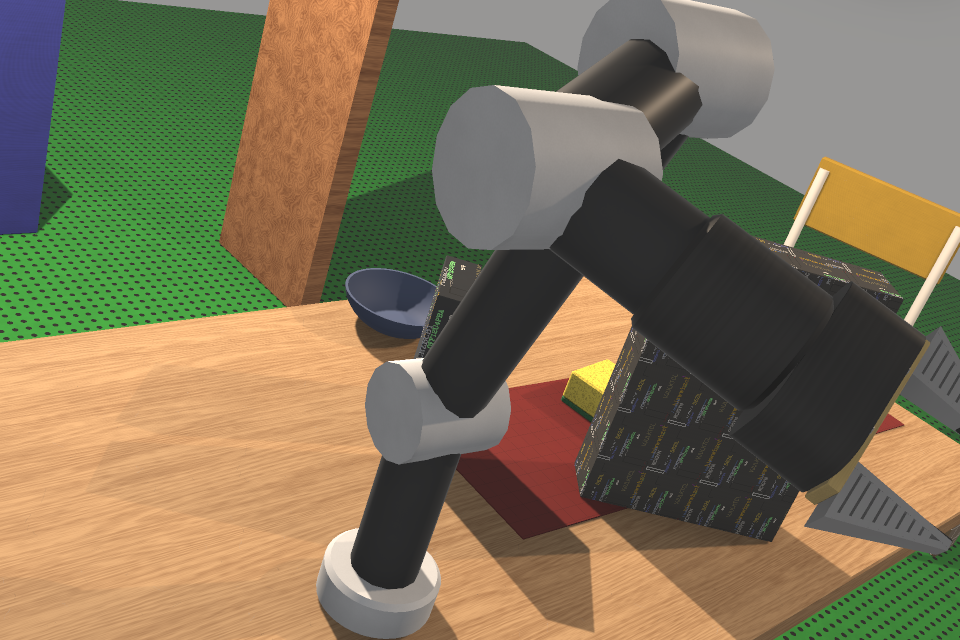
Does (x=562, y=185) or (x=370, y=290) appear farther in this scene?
(x=370, y=290)

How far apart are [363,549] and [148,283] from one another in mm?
2307

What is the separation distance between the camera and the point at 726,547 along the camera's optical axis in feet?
3.369

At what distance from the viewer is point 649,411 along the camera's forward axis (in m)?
0.979

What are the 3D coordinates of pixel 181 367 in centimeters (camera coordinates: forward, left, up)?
(101.6, 28.7, -4.6)

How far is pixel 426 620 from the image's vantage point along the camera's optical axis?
80.7cm

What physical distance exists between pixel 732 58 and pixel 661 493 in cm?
57.7

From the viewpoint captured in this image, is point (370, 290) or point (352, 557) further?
point (370, 290)

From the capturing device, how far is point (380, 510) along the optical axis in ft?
2.486

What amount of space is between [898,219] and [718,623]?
7.186 ft

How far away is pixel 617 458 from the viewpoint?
1003 millimetres

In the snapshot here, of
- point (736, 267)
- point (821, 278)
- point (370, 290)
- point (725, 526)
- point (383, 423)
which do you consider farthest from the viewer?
point (370, 290)

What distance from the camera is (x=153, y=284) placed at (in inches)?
114.85

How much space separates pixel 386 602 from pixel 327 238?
7.239 feet

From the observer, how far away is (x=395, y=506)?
0.750m

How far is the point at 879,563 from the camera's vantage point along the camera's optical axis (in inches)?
42.96

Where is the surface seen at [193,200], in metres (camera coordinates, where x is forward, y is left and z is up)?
(3.464, 0.941, 0.392)
